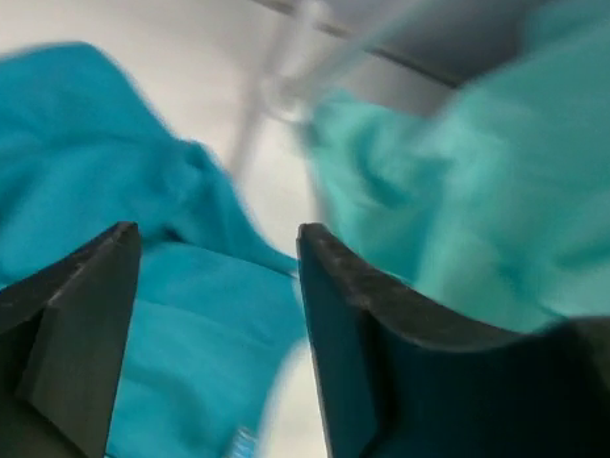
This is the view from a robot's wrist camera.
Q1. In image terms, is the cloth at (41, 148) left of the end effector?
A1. yes

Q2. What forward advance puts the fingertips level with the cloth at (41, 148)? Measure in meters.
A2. 0.149 metres

